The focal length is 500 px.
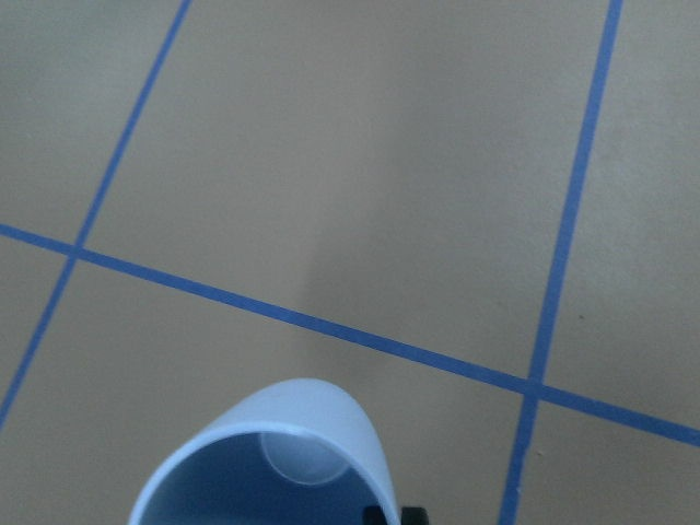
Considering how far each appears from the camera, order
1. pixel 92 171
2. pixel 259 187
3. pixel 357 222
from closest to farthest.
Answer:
pixel 357 222 → pixel 259 187 → pixel 92 171

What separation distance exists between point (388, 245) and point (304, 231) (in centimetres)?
7.1

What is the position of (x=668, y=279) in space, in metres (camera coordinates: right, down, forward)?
(0.219, 0.013, 0.346)

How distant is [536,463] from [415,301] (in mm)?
134

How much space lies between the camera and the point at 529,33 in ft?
1.411

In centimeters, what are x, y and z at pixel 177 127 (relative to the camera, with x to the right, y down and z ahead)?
(-16.3, -12.6, 47.6)

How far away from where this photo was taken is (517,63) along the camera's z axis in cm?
42.4

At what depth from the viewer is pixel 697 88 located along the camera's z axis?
1.263 ft

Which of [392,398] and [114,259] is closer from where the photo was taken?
[392,398]

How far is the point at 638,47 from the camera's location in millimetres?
406

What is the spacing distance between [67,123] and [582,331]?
50.9cm

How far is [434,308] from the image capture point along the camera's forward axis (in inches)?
14.69

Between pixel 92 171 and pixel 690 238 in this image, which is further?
pixel 92 171

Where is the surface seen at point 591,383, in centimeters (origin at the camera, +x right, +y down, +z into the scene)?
(16.0, 8.2, 33.6)

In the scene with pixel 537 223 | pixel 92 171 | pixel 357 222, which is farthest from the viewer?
pixel 92 171

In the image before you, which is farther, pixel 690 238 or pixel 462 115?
pixel 462 115

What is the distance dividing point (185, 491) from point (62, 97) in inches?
19.46

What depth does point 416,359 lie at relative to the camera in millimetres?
365

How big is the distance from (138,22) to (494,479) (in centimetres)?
54.5

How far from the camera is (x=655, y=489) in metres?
0.309

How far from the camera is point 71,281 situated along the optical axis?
0.446 meters

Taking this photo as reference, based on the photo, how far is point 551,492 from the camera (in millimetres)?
320

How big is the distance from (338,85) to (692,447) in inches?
15.00
